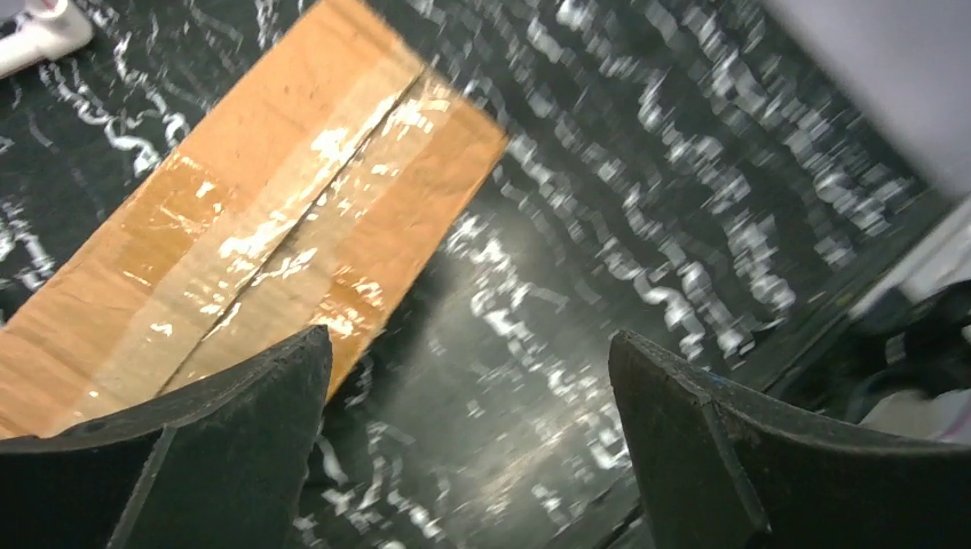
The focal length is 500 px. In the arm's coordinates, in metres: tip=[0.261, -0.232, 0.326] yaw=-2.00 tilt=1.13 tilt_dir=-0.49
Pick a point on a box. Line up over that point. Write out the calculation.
Box: at (274, 235)
Going straight down, the gripper lands at: (426, 382)
Gap right in the image ≈ -0.086 m
Gap up in the image ≈ 0.063 m
Image right, in the arm's axes = (cos(yaw), sin(yaw)) = (cos(-2.00), sin(-2.00)) = (-0.416, -0.909)
Image up, in the arm's axes = (-sin(yaw), cos(yaw)) = (0.909, -0.416)
Move = gap right * image right + gap up * image up = -0.086 * (-0.416, -0.909) + 0.063 * (0.909, -0.416) = (0.093, 0.052) m
Goal = tip + move = (0.261, -0.232) + (0.093, 0.052) = (0.354, -0.180) m
Distance to move = sqrt(0.093^2 + 0.052^2) = 0.107 m
Already lined up (within 0.02 m)? 0.107 >= 0.02, so no
